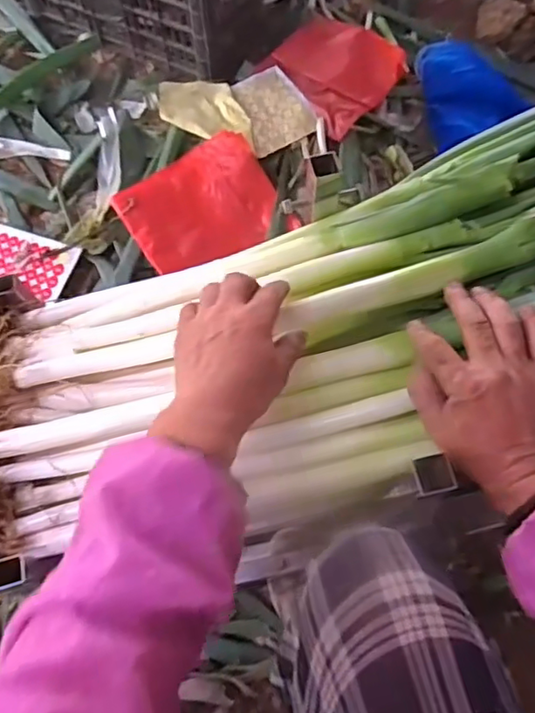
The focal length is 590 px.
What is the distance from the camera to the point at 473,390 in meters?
0.413

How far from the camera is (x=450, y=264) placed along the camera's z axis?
1.533 ft

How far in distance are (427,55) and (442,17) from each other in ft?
0.614

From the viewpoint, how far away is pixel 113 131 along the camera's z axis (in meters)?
1.001

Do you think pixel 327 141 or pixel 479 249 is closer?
pixel 479 249

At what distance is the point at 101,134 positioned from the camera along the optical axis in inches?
39.26

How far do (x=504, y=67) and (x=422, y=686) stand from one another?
1.078 metres

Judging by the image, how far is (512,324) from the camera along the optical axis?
43.5 cm

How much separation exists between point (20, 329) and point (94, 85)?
0.702m

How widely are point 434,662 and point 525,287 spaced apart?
0.959 feet

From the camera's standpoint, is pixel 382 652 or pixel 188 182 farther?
pixel 188 182

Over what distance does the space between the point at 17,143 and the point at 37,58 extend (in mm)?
213

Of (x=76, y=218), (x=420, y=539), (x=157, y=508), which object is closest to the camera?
(x=157, y=508)

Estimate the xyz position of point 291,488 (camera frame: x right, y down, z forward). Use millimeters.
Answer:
(19, 102, 483)

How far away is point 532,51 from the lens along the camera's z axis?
1110 millimetres

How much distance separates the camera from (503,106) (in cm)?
98.1

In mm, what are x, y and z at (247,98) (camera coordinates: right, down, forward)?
(-36, -459, 1005)

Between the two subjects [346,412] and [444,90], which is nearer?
[346,412]

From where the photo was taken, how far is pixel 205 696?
752 mm

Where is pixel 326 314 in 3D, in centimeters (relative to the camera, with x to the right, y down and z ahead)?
(4.8, -3.6, 48.6)

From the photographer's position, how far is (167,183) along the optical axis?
95.8 cm

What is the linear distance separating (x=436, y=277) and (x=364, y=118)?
2.098 feet

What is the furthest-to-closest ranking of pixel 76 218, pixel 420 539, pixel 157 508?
pixel 76 218, pixel 420 539, pixel 157 508
